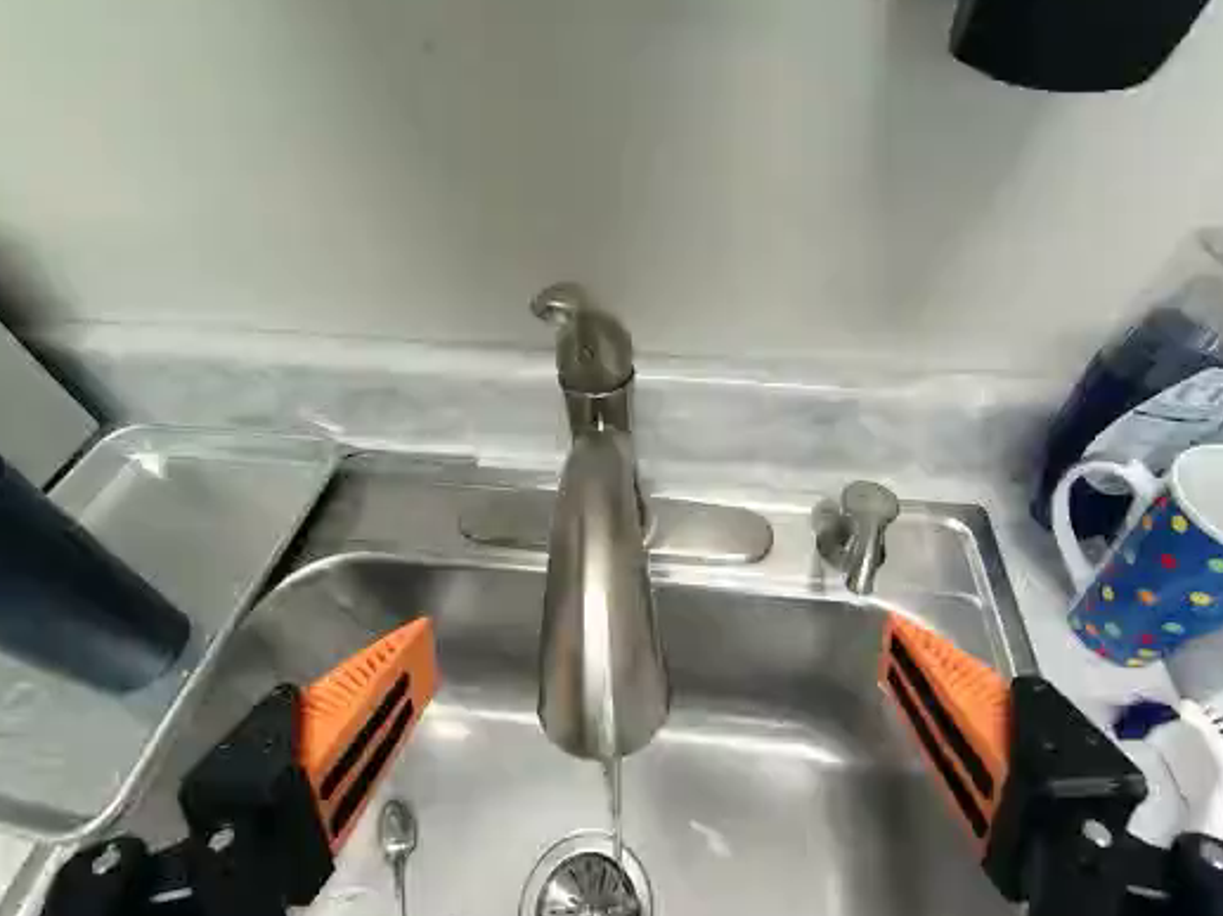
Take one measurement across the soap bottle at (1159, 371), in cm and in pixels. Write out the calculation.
Real span ≈ 8.1 cm
Opposite edges: (1116, 335), (1222, 425)
Span in pixels = sqrt((1222 - 1116)^2 + (425 - 335)^2) = 139 px
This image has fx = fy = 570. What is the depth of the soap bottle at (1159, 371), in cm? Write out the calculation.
Distance = focal length * real span / span in pixels = 570 * 8.1 / 139 = 33.2 cm
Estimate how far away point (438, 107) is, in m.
0.341
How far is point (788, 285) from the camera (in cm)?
40.7
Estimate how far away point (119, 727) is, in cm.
37.3
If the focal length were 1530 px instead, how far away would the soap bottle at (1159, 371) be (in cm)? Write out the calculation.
Distance = focal length * real span / span in pixels = 1530 * 8.1 / 139 = 89.2 cm
